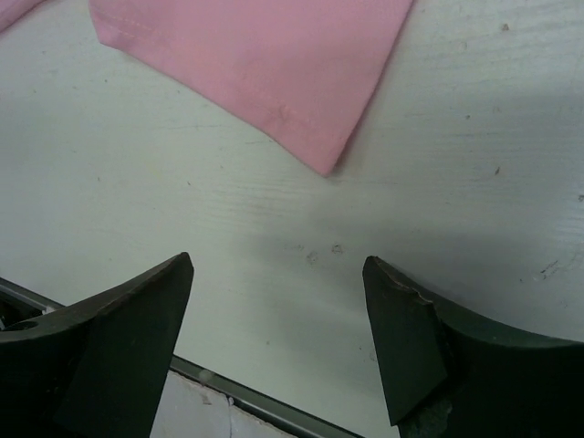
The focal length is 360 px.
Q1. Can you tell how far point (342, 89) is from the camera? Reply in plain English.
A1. Measured from the camera, point (342, 89) is 138mm away.

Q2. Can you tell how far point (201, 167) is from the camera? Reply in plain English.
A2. Measured from the camera, point (201, 167) is 195mm away.

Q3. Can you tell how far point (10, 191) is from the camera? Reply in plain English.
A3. Measured from the camera, point (10, 191) is 353mm away.

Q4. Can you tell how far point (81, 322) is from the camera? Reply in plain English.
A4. Measured from the camera, point (81, 322) is 78mm away.

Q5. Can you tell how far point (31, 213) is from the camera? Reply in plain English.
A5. Measured from the camera, point (31, 213) is 341mm away.

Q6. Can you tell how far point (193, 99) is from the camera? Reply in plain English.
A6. Measured from the camera, point (193, 99) is 183mm away.

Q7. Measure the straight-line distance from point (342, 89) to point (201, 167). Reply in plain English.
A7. The vector from point (342, 89) to point (201, 167) has a length of 92mm.

